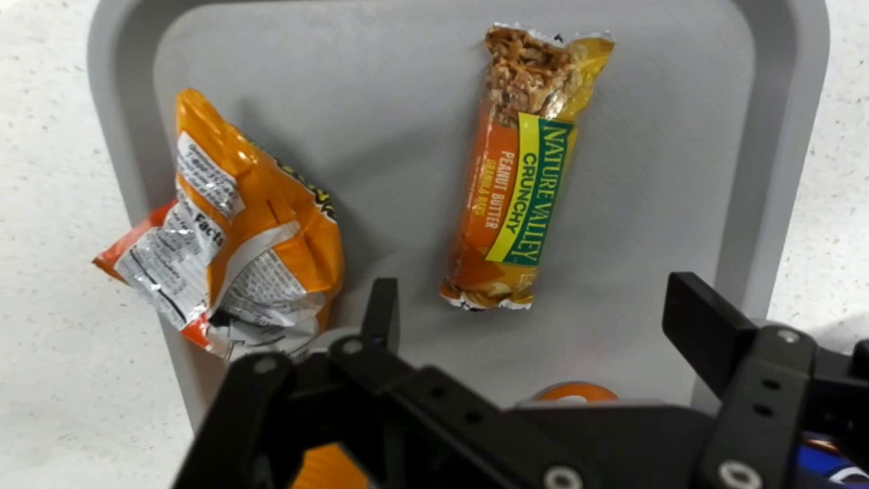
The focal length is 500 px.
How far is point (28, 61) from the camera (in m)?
0.229
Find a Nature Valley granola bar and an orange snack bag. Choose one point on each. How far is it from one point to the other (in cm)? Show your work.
Nature Valley granola bar: pixel (520, 183), depth ≈ 20.4 cm
Orange snack bag: pixel (285, 231), depth ≈ 20.7 cm
Difference in the image plane ≈ 9.9 cm
Depth difference = 20.7 - 20.4 = 0.3 cm
Distance = √(difference in the image plane² + depth difference²) = √(9.9² + 0.3²) = 9.9 cm
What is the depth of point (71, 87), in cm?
23.2
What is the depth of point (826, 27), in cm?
19.8
